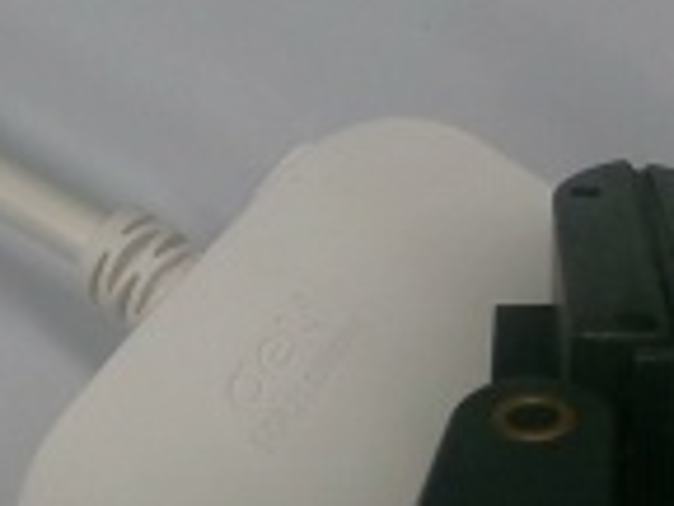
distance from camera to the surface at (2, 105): 170mm
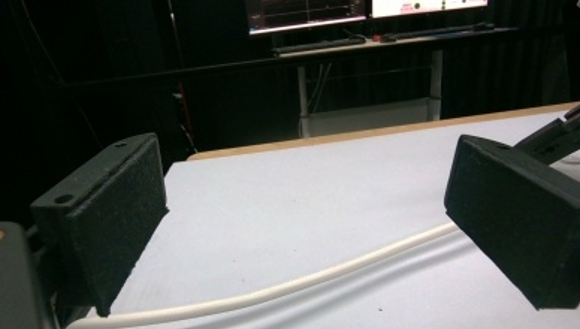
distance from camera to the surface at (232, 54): 1976mm
